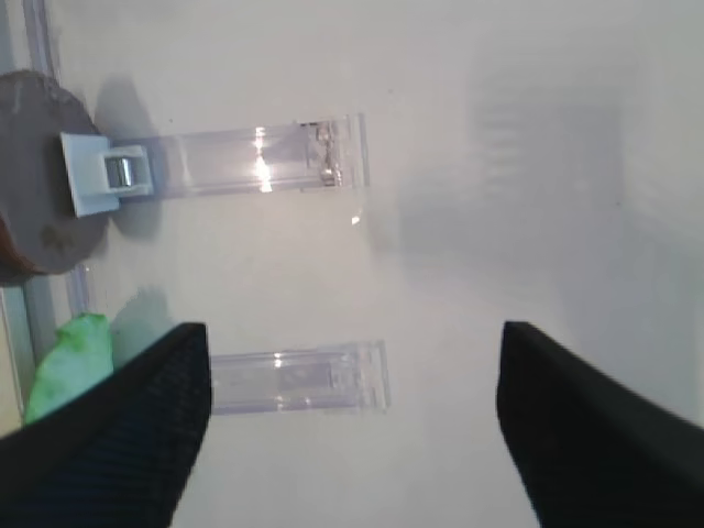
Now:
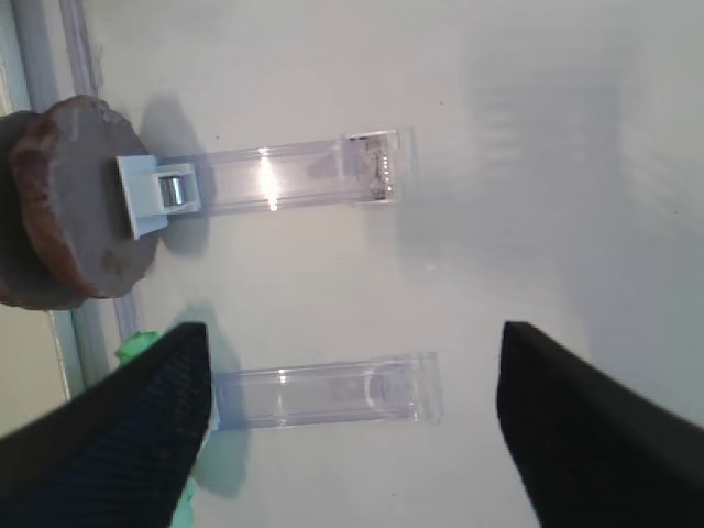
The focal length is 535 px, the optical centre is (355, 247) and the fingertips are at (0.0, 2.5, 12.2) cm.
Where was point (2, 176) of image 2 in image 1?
out of view
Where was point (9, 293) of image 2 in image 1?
out of view
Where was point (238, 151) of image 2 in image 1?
[190, 135]
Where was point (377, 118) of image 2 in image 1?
[328, 105]
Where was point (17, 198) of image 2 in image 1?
out of view
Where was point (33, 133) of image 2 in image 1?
out of view
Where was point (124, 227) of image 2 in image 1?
[68, 205]
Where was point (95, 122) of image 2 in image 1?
[41, 98]
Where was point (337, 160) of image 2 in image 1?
[288, 145]
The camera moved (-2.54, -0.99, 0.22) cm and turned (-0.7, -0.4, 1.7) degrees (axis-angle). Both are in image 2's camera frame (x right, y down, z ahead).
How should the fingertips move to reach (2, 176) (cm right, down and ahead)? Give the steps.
Match in image 1: out of view, so can't triangulate
Estimated depth ≈ 22.0 cm
Right of the camera ≈ -14.3 cm
Down from the camera ≈ -2.9 cm
Offset = (right, down, depth) - fingertips = (-14.3, -2.9, 22.0) - (0.0, 2.5, 12.2) = (-14.3, -5.4, 9.8) cm
Between the fingers? no
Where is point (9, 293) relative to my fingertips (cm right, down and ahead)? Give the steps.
Match in image 1: out of view, so can't triangulate
Estimated depth ≈ 22.1 cm
Right of the camera ≈ -14.1 cm
Down from the camera ≈ 1.9 cm
Offset = (right, down, depth) - fingertips = (-14.1, 1.9, 22.1) - (0.0, 2.5, 12.2) = (-14.1, -0.6, 9.9) cm
Between the fingers? no
